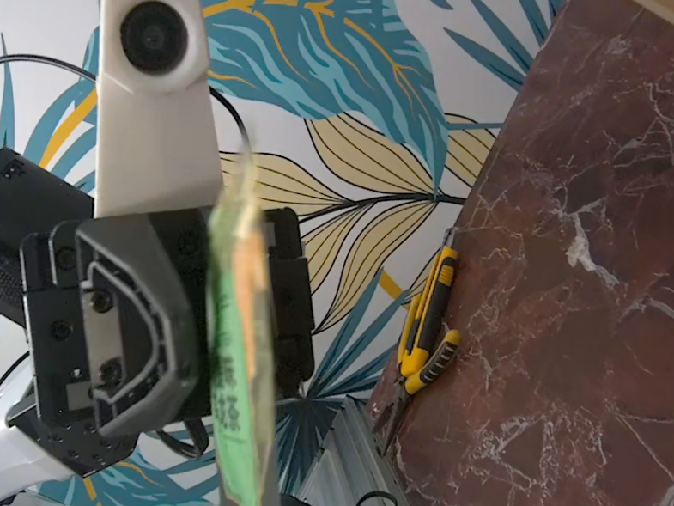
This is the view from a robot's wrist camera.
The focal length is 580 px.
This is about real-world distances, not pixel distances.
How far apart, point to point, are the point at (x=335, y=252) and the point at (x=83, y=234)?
roughly 56.3 centimeters
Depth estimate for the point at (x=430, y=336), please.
roughly 60.2 centimeters
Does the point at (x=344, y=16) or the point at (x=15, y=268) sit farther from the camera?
the point at (x=344, y=16)
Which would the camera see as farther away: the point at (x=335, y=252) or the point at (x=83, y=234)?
the point at (x=335, y=252)
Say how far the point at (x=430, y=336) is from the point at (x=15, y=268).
roughly 43.2 centimeters
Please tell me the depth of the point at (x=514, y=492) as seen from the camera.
roughly 42.1 centimeters
